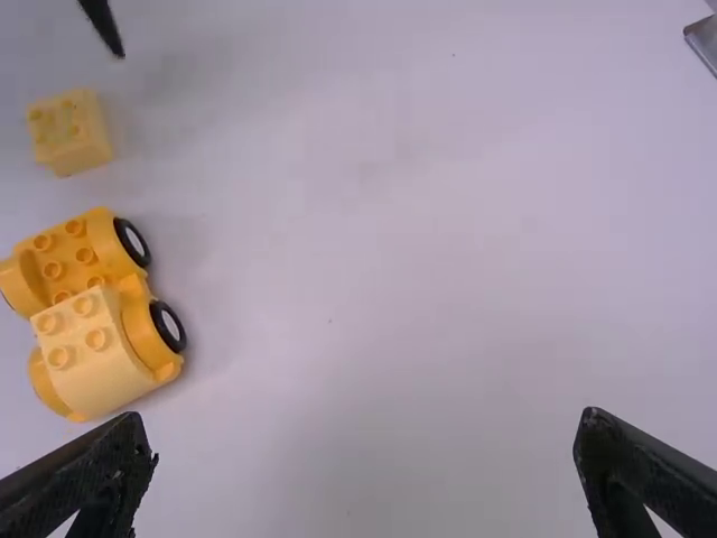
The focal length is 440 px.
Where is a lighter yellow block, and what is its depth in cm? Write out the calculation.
Location: (68, 129)
Edges: (57, 97), (79, 171)
Size in pixels = sqrt((79 - 57)**2 + (171 - 97)**2) = 77 px
Real size ~ 4.0 cm
Distance from the camera = focal length * real size / size in pixels = 440 * 4.0 / 77 = 22.9 cm
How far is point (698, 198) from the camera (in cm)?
24.8
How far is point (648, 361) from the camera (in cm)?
22.3
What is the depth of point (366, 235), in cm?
23.9
